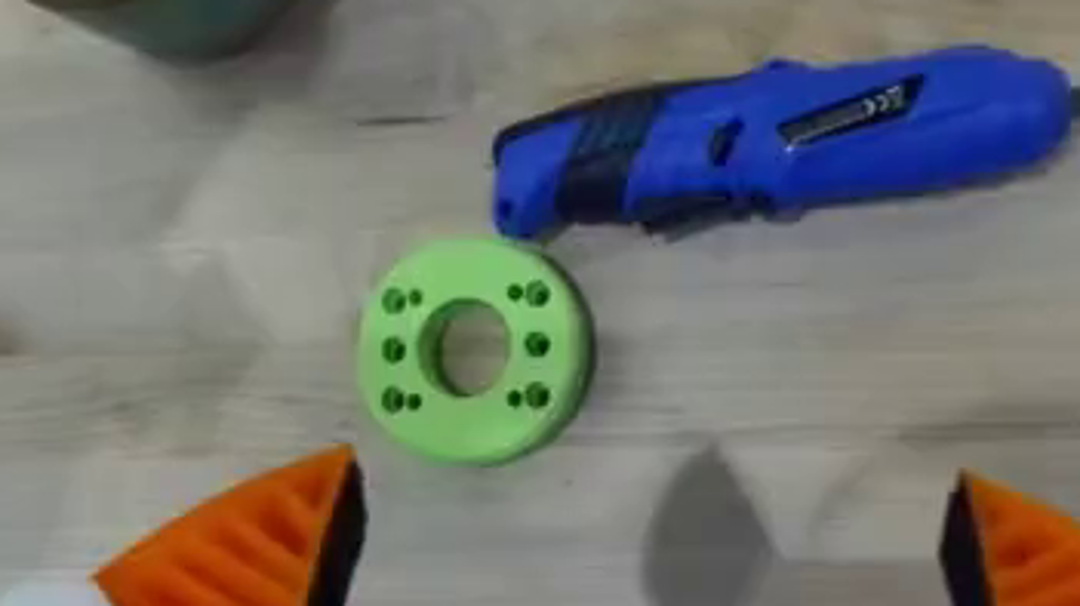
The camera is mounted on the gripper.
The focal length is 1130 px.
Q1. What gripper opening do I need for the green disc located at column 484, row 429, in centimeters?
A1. 9.1 cm

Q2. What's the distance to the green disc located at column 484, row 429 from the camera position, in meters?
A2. 0.420 m

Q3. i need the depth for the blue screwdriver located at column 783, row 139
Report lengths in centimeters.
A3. 38.4 cm

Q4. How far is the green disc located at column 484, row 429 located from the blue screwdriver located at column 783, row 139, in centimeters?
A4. 15.0 cm

